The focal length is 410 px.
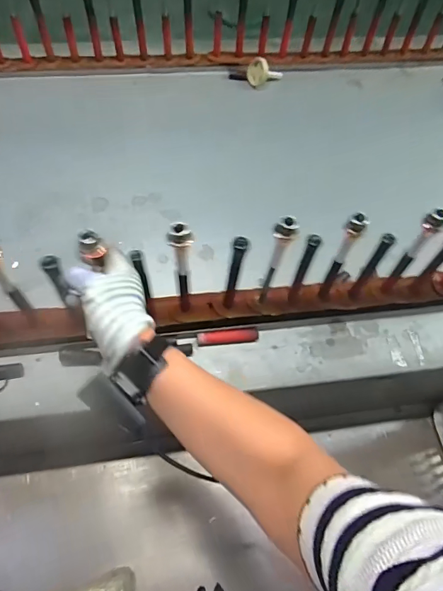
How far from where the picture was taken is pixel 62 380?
56.7 cm

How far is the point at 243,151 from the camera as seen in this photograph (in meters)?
1.119

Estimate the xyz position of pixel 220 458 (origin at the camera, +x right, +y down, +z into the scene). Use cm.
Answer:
(-0.1, 14.9, 37.5)

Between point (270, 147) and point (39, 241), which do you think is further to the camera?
point (270, 147)

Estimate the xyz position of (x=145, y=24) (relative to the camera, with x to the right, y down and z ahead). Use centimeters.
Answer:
(-16.8, -60.0, 91.7)

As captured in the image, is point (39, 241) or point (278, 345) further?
point (39, 241)

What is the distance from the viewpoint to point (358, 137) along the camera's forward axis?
1.114 metres

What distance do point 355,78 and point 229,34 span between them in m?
0.333

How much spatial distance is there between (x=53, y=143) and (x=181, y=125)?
319 millimetres

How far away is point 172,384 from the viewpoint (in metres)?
0.396

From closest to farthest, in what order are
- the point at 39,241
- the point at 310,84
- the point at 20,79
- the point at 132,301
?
the point at 132,301 < the point at 39,241 < the point at 20,79 < the point at 310,84

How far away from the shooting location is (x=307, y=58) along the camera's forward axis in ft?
3.441

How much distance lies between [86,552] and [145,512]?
103 millimetres

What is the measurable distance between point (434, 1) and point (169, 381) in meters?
1.201

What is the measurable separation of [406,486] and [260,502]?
46.3 centimetres

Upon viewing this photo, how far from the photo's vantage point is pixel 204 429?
382 mm

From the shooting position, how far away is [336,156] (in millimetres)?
1145

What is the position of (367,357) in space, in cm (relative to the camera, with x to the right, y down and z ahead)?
(22.1, 9.4, 62.1)

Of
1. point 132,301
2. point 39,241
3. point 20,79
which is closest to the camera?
point 132,301

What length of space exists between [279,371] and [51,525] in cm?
43.7

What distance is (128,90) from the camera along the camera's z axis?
987mm

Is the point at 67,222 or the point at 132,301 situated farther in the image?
the point at 67,222

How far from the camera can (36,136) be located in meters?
0.990
